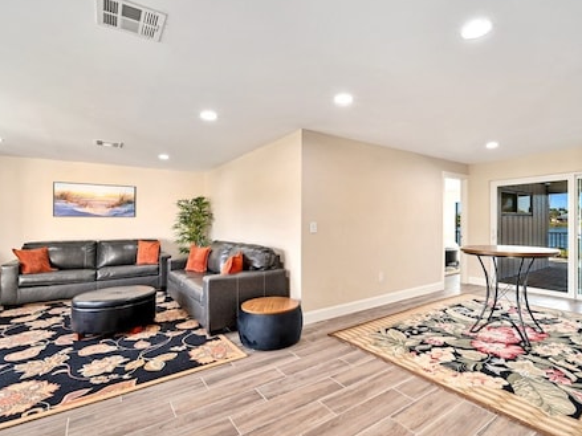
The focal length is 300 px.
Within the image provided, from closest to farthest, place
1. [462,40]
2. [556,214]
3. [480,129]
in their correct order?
[462,40] < [480,129] < [556,214]

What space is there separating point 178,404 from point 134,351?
1145mm

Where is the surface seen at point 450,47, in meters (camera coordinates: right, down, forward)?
(1.08, -1.14, 1.91)

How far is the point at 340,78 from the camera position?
2.43 m

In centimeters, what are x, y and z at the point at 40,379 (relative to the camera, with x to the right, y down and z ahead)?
(-199, 131, 259)

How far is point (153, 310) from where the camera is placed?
3707 mm

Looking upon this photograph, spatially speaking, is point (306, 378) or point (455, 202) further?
point (455, 202)

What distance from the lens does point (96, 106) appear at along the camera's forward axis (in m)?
3.23

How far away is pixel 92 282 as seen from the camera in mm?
5279

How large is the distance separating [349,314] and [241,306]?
1609 mm

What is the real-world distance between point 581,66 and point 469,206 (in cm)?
413

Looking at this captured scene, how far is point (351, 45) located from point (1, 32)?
7.10ft

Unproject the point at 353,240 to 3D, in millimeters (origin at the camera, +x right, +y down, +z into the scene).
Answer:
(916, 324, 4159)

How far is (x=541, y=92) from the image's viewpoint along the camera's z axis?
8.27 ft

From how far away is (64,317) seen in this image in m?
4.23

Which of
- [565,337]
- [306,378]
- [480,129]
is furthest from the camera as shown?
[480,129]

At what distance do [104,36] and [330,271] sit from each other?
10.4 ft

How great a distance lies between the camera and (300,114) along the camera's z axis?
3.24 m

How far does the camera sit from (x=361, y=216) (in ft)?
13.9

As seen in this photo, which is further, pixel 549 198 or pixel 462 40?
pixel 549 198

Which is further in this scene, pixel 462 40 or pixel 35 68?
pixel 35 68

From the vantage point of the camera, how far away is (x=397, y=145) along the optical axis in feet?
14.5

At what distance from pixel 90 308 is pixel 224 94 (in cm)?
259
